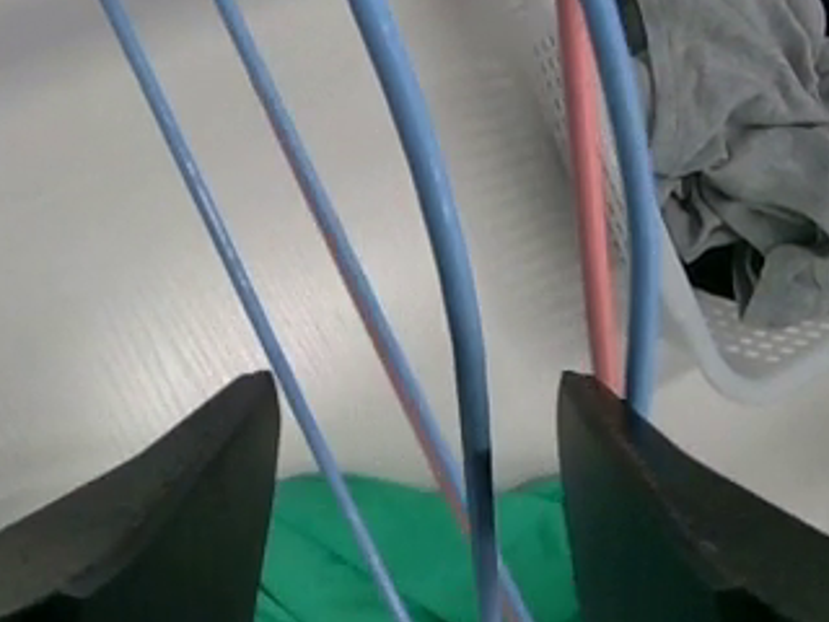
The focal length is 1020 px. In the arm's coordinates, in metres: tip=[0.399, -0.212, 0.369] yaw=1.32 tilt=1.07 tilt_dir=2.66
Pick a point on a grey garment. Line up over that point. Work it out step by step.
Grey garment: pixel (786, 156)
Going straight down, the gripper lands at: (122, 400)
Offset right in the picture ≈ 0.314 m
Offset up in the picture ≈ 0.125 m
Picture right, in the arm's axes = (cos(yaw), sin(yaw)) = (cos(1.32), sin(1.32)) = (0.248, 0.969)
Picture up, in the arm's axes = (-sin(yaw), cos(yaw)) = (-0.969, 0.248)
Move = offset right × picture right + offset up × picture up = 0.314 × (0.248, 0.969) + 0.125 × (-0.969, 0.248) = (-0.043, 0.335) m
Target = tip + move = (0.399, -0.212) + (-0.043, 0.335) = (0.356, 0.123) m
Distance to move = √((-0.043)² + 0.335²) = 0.338 m
Lined up already (within 0.02 m)? 0.338 ≥ 0.02, so no
